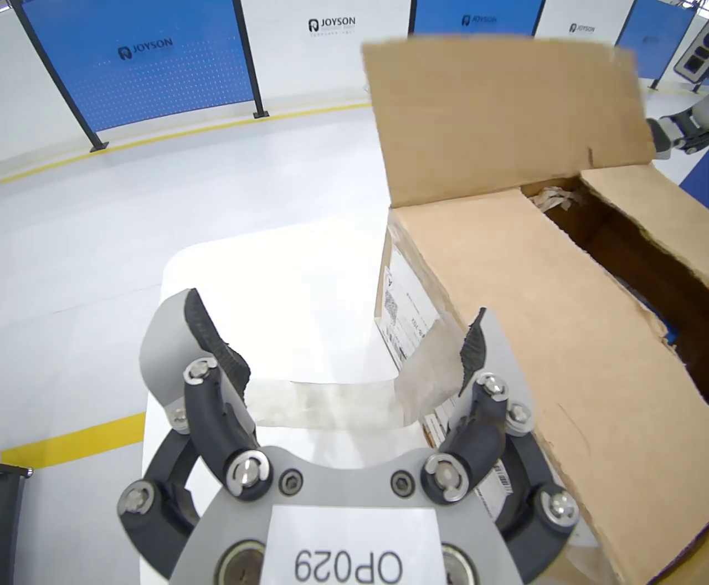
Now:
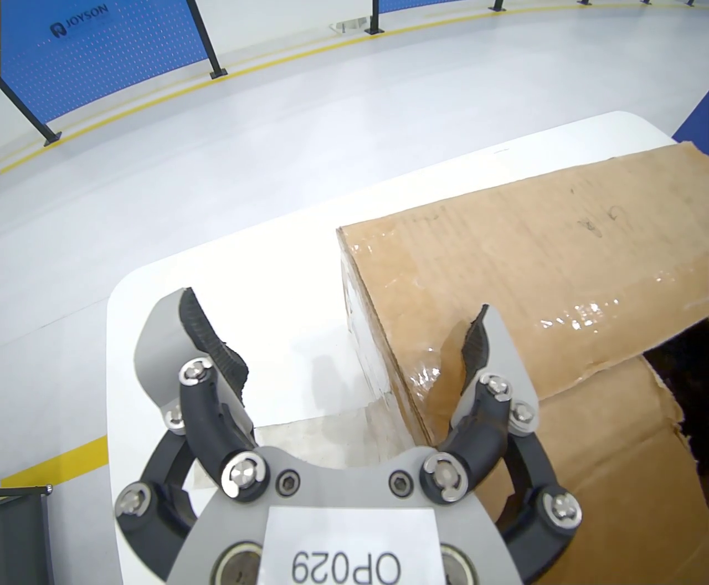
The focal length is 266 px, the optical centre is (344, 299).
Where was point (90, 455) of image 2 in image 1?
[81, 442]
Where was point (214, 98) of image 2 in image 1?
[255, 134]
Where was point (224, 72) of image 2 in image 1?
[266, 114]
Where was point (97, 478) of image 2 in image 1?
[86, 466]
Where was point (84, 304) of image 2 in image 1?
[104, 296]
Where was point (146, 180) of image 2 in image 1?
[183, 194]
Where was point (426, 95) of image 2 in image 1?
hidden
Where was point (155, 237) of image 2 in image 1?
[183, 245]
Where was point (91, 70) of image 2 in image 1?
[148, 93]
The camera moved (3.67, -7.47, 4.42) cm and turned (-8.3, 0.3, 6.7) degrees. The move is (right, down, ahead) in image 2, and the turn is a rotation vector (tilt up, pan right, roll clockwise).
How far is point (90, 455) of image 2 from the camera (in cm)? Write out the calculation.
In image 1: (81, 442)
Lens distortion: too large to triangulate
Estimated depth ≈ 83.6 cm
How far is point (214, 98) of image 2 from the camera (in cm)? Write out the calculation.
In image 1: (255, 134)
Lens distortion: too large to triangulate
Estimated depth ≈ 184.8 cm
